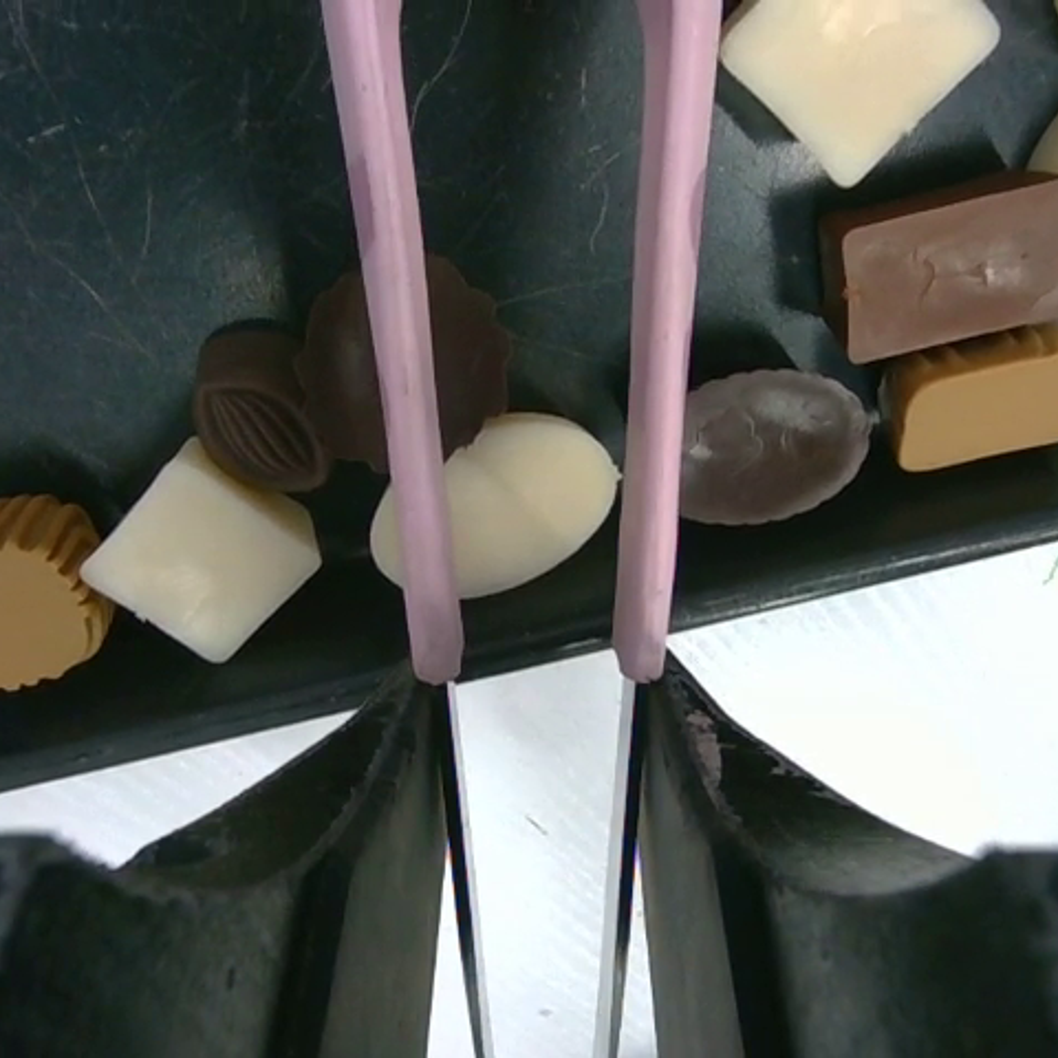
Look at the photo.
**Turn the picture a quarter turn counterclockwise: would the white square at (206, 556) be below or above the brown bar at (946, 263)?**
below

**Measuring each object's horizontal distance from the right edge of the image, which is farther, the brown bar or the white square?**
the white square

